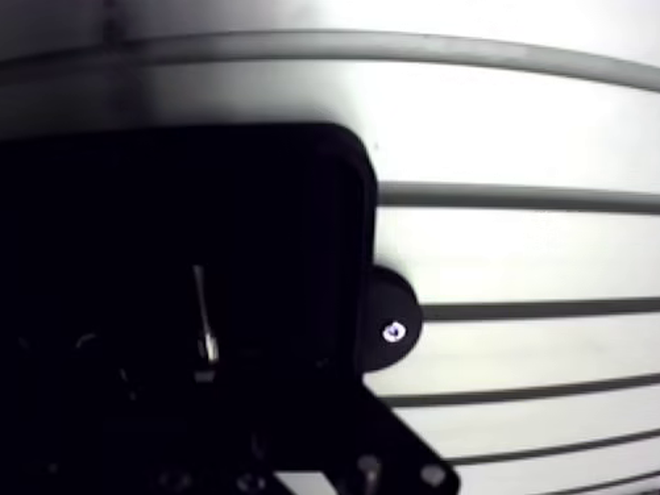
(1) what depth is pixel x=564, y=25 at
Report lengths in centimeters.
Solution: 14.2 centimeters
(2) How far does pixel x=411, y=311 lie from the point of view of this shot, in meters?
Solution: 0.183 meters
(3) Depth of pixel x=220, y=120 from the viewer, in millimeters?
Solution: 155 millimeters
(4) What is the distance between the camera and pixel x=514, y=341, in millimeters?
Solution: 205 millimeters
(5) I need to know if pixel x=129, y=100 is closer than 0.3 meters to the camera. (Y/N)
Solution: Y
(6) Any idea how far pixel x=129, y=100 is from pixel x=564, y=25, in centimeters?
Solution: 14.5 centimeters
